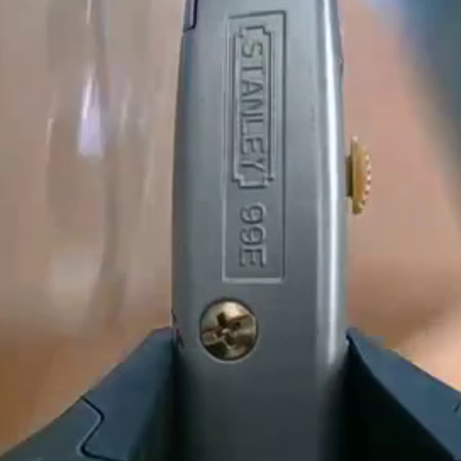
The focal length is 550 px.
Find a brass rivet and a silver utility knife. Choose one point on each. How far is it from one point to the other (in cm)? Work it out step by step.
Brass rivet: at (229, 322), depth: about 8.6 cm
Silver utility knife: at (260, 136), depth: about 8.5 cm
Difference across the image: about 2.9 cm
Depth difference = 8.6 - 8.5 = 0.1 cm
Total distance = sqrt(difference across the image^2 + depth difference^2) = sqrt(2.9^2 + 0.1^2) = 2.9 cm
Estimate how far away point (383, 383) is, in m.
0.080
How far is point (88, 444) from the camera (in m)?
0.062
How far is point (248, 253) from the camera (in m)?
0.085
